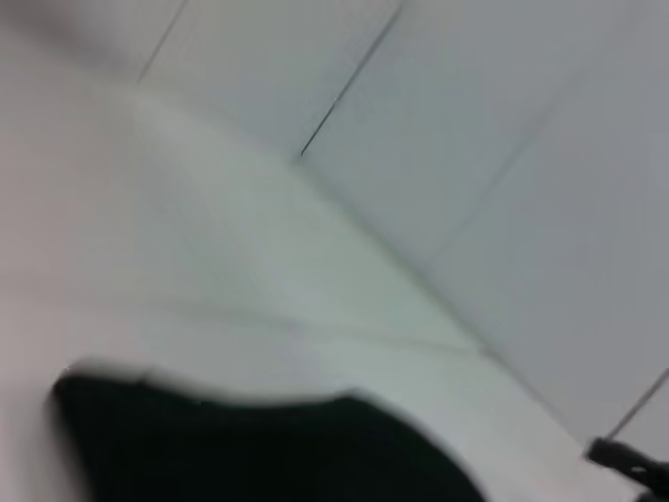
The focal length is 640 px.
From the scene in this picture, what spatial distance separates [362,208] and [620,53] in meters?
0.47

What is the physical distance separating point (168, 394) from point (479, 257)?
0.71 metres

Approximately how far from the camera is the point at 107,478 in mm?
303

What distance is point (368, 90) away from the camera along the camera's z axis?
3.895 ft

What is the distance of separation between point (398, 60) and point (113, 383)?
3.063 ft

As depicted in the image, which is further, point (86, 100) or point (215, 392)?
point (86, 100)

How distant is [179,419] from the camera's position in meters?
0.37

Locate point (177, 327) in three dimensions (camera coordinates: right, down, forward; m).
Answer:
(-0.110, 0.053, 0.466)

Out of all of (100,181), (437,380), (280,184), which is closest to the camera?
(100,181)

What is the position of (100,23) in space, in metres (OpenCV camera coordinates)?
(-0.318, -0.326, 0.905)

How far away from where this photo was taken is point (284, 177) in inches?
42.54

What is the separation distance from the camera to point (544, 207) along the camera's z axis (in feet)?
3.15

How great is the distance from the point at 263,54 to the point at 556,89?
18.60 inches

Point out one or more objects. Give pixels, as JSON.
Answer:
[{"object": "shirt", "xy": [262, 445]}]

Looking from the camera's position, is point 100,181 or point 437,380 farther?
point 437,380

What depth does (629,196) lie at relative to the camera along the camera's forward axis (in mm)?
889

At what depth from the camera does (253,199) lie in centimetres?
85.9

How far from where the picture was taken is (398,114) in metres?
1.14
